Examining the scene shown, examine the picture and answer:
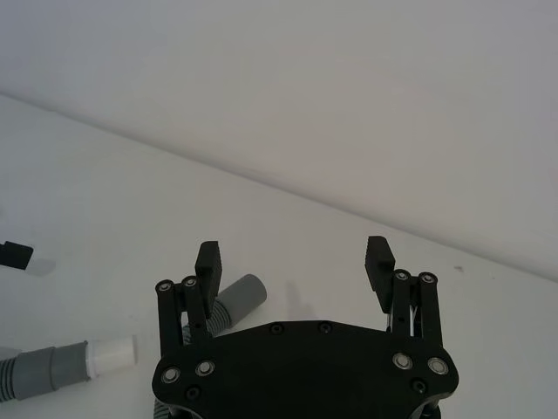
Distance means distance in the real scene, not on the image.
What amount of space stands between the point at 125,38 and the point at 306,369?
44.1 centimetres

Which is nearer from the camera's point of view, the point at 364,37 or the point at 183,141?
the point at 364,37

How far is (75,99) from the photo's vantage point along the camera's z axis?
18.77 inches

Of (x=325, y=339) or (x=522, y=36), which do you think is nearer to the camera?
(x=325, y=339)

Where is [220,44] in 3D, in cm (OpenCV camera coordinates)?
(-6.7, -18.3, 37.8)

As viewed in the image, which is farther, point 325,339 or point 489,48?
point 489,48

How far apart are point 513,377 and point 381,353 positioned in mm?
287

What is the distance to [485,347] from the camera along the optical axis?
321 mm

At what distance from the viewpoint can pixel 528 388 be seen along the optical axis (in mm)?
299

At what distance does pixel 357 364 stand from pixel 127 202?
34.5cm

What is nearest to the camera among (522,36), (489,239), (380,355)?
(380,355)

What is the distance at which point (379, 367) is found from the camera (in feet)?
0.330

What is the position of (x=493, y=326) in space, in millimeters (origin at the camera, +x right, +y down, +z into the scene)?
(214, 118, 340)

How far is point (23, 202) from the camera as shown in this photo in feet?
1.161

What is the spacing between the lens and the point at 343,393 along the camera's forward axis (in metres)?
0.094

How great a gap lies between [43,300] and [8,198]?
5.63 inches

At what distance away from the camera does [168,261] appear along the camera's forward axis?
0.332 metres

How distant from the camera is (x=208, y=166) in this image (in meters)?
0.458

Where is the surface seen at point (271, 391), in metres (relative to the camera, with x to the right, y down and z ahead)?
(-0.003, 0.051, 0.095)

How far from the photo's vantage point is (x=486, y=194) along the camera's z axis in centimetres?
37.8

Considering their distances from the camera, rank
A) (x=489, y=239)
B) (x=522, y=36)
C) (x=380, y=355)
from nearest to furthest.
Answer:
(x=380, y=355) → (x=522, y=36) → (x=489, y=239)

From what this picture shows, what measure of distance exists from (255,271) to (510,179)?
0.285m

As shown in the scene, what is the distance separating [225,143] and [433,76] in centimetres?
25.7
